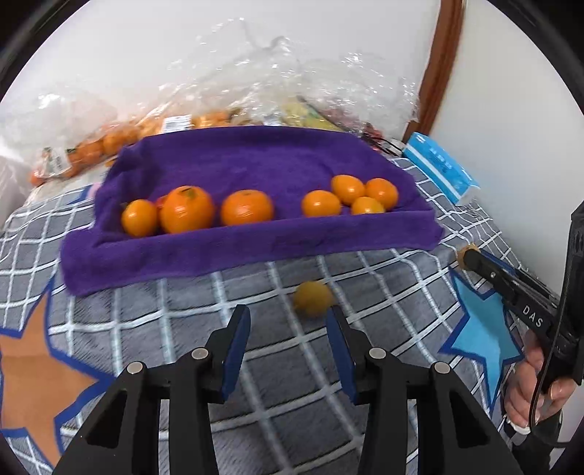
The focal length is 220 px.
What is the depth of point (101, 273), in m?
0.118
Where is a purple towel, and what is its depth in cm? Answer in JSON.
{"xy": [284, 162], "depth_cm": 28.2}
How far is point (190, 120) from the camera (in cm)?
28.2
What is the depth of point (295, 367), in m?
0.126
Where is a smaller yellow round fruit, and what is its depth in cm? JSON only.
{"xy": [364, 205], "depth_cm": 20.1}
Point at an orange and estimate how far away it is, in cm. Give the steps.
Pixel: (244, 206)
Endpoints: (221, 210), (272, 203)
Size in the image = √((272 - 221)² + (210 - 203)²) = 51 px
Physical size ≈ 4.2 cm
Depth = focal length · physical size / size in the image = 220 · 4.2 / 51 = 18.1 cm
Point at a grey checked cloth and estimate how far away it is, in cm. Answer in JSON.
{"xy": [288, 418], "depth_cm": 10.1}
